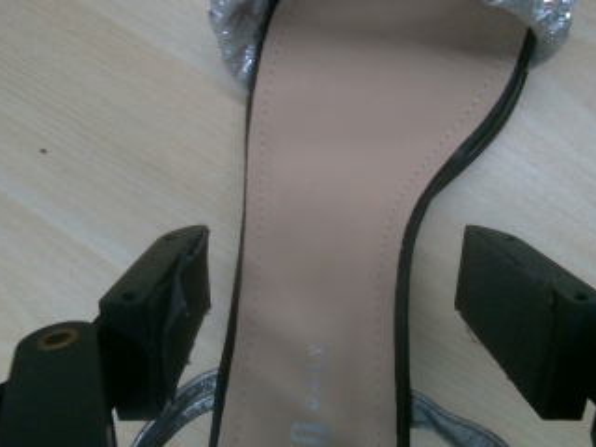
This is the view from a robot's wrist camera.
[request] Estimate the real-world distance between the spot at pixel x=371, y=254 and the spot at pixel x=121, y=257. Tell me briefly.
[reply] Just about 10.0 cm.
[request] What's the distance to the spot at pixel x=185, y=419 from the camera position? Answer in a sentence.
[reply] It's 16.0 cm away.
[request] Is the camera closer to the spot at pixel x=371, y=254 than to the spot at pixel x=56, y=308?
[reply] yes
